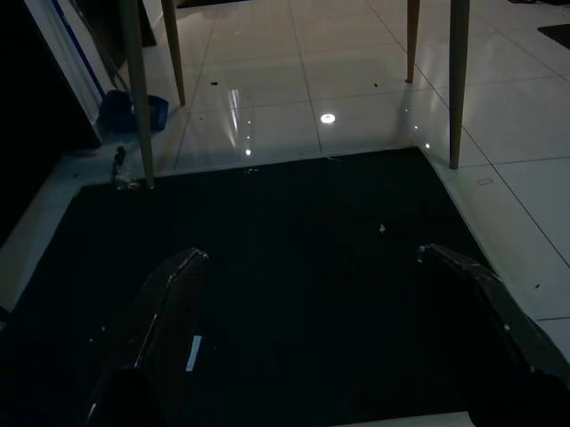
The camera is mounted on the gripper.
1. How far does the camera sit from point column 499, row 227?
a) 40.4 inches b) 25.5 inches
a) 40.4 inches
2. How far does the camera sit from point column 248, row 170?
a) 121.4 inches b) 186.4 inches c) 79.1 inches d) 51.5 inches
d) 51.5 inches
3. How far does the camera sit from point column 476, row 221?
a) 41.2 inches b) 20.7 inches
a) 41.2 inches
4. How far does the camera sit from point column 89, row 84?
a) 125.9 inches b) 57.9 inches
b) 57.9 inches
5. How far does the camera sit from point column 553, row 189?
a) 43.5 inches b) 22.2 inches
a) 43.5 inches
6. How far does the camera sit from point column 137, row 174?
a) 53.2 inches b) 35.1 inches c) 23.2 inches d) 80.5 inches
a) 53.2 inches
7. I want to know how far point column 137, row 174 is from point column 89, row 84.
a) 7.5 inches b) 18.4 inches c) 11.8 inches d) 28.8 inches
b) 18.4 inches
